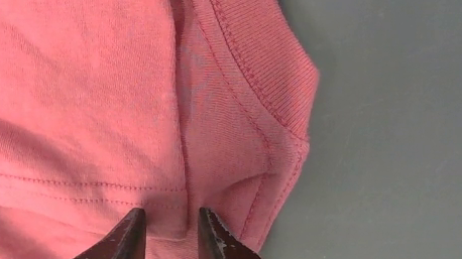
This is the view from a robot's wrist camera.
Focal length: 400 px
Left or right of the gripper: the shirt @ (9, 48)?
left
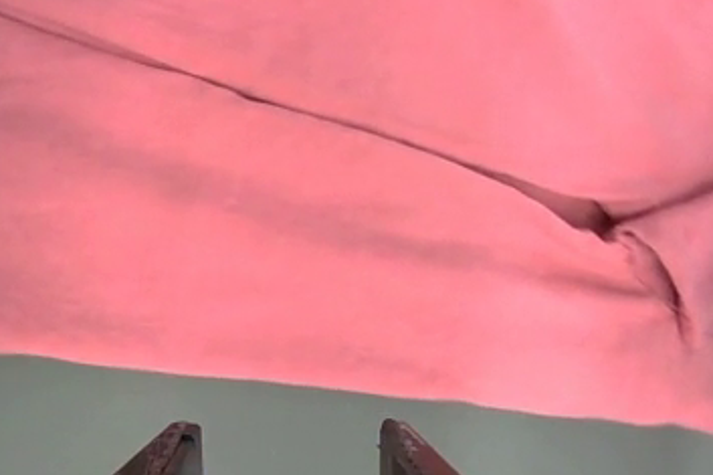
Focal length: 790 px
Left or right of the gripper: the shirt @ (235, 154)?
left
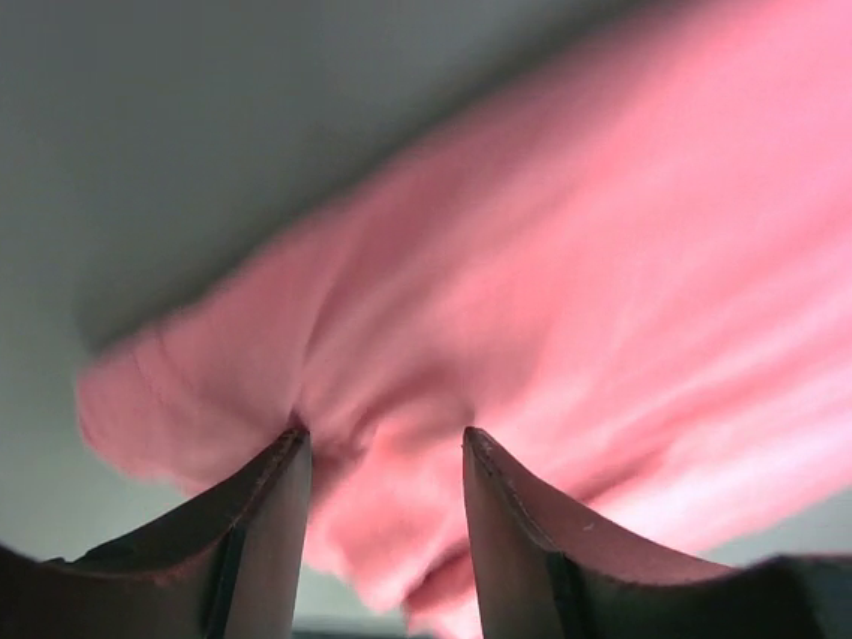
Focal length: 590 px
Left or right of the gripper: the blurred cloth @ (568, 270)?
right
